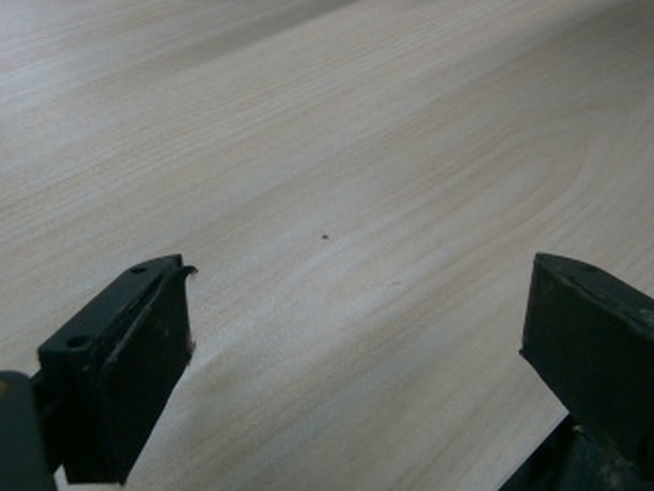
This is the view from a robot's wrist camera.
Along the camera's viewing axis, the point at (256, 387) is 5 inches out.
The camera sees the point at (311, 414) at a depth of 5 inches.
Relative to the camera, the point at (344, 52) is deeper than the point at (154, 326) by 5 inches.
Out of the point at (475, 242) and the point at (454, 103), closest to the camera is the point at (475, 242).
The camera sees the point at (614, 189) at a depth of 7 inches.
